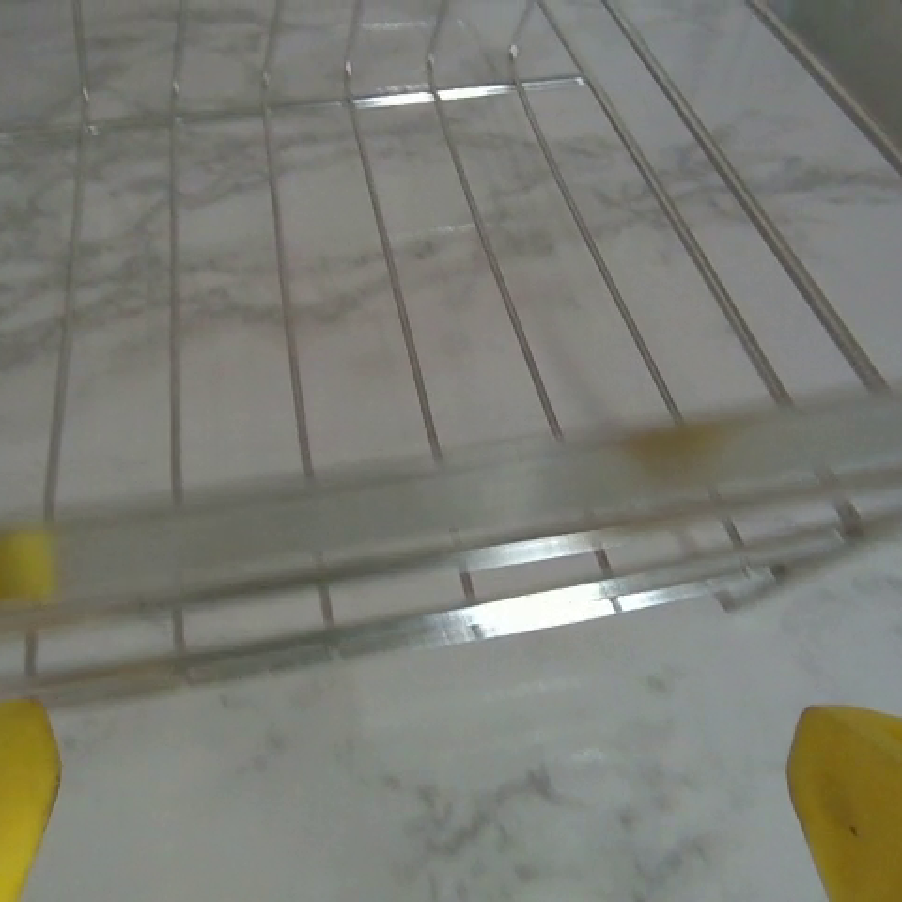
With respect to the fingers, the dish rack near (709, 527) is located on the right.
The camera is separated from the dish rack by 19.4 cm.
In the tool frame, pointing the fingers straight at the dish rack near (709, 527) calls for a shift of 7.5 cm right and 2.6 cm down.
